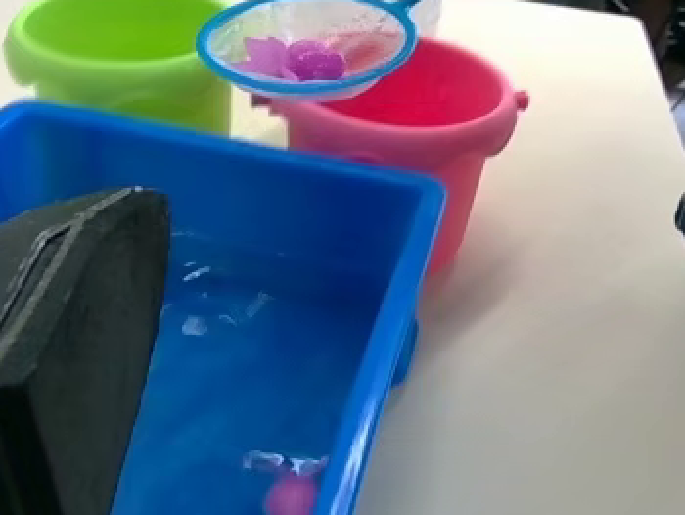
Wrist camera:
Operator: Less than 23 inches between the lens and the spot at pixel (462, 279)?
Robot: yes
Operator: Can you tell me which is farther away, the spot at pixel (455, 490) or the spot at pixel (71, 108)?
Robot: the spot at pixel (71, 108)
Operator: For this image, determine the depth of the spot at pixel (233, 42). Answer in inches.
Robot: 13.0 inches
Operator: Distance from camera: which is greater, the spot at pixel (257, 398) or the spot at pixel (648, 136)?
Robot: the spot at pixel (648, 136)
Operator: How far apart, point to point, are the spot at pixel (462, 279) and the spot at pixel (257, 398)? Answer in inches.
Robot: 5.1 inches
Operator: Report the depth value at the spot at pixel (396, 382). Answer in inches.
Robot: 12.1 inches
